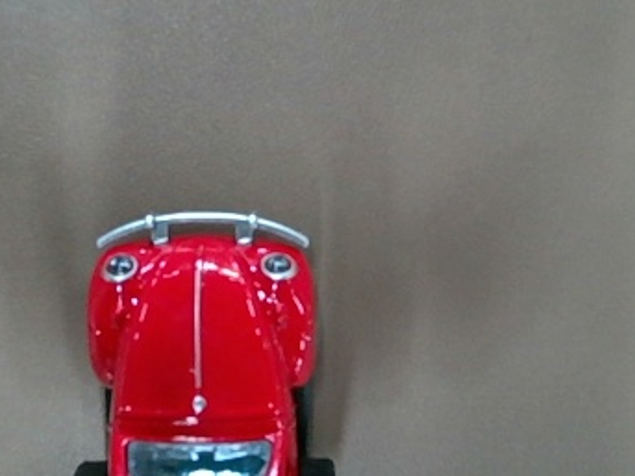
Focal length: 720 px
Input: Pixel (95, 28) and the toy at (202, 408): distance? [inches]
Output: 3.1 inches
